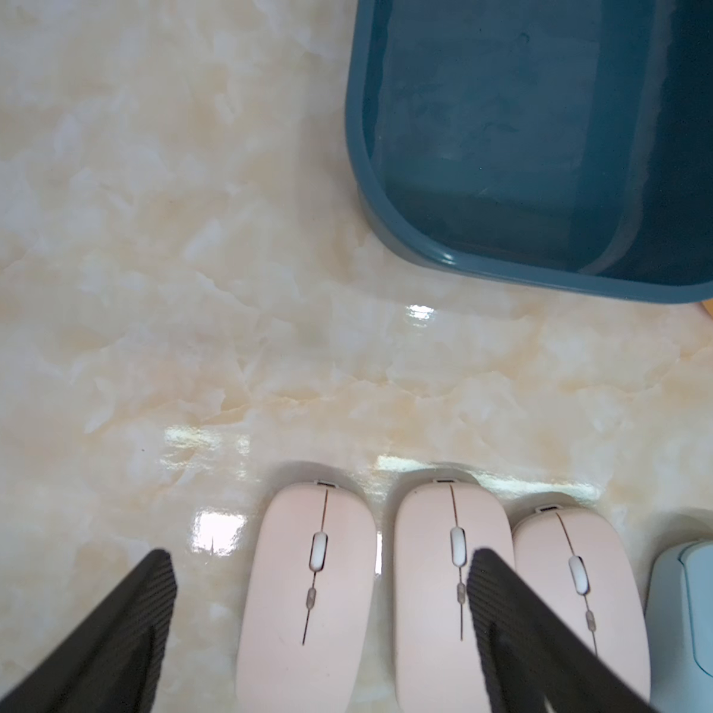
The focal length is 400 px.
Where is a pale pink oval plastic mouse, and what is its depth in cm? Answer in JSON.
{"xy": [307, 610], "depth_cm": 17.9}
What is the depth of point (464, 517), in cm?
18.6
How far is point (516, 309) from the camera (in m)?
0.200
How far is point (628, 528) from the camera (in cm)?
20.7
